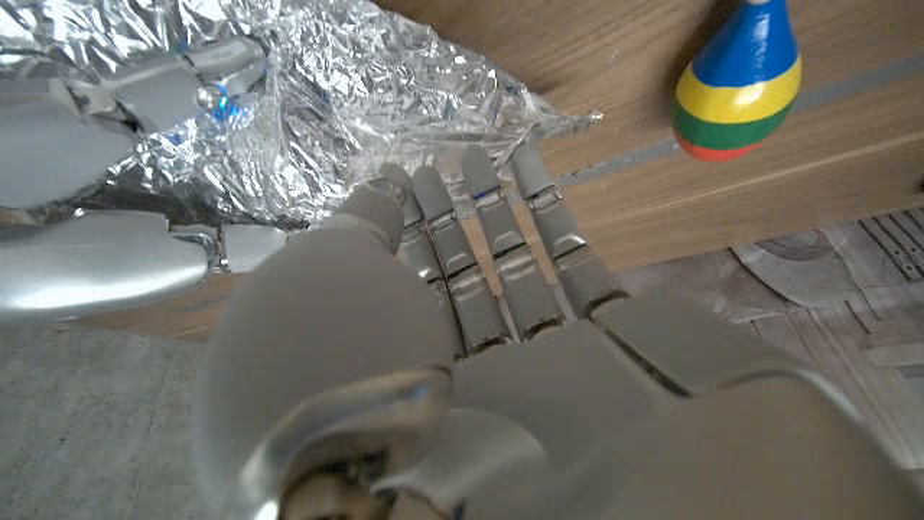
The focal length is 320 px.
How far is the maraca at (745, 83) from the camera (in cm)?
16.1
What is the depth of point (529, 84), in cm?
20.6
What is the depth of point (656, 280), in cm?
47.1
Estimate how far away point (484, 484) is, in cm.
5.0
